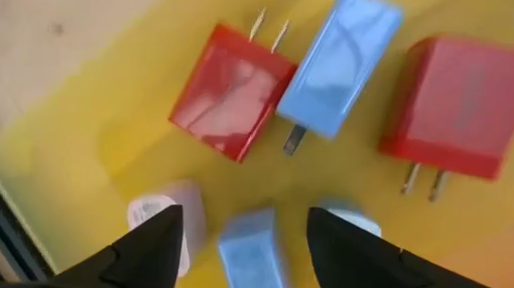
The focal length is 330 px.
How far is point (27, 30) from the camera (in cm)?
20.7
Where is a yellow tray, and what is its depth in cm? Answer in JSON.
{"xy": [93, 150], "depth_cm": 21.0}
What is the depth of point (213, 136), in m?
0.163
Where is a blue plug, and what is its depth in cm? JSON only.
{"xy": [353, 39], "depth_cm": 12.8}
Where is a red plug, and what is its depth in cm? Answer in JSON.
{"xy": [465, 88], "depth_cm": 13.7}
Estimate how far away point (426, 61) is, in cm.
14.0
